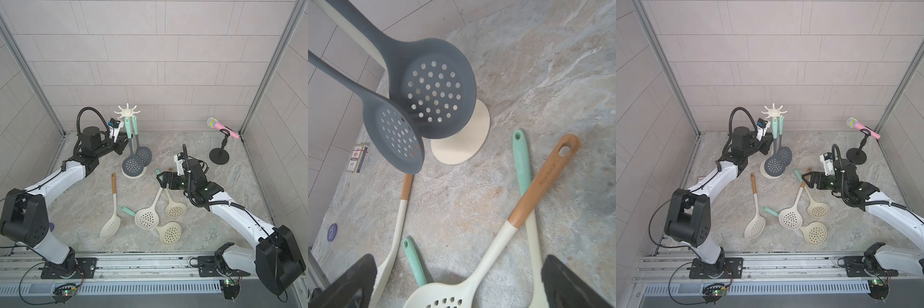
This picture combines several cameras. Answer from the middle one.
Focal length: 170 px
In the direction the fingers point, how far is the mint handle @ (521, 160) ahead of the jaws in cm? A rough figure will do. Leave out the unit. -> 17
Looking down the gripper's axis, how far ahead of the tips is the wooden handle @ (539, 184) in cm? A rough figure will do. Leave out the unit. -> 12
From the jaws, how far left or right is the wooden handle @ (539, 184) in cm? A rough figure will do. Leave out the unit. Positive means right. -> 10
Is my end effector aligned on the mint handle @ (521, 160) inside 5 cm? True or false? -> False
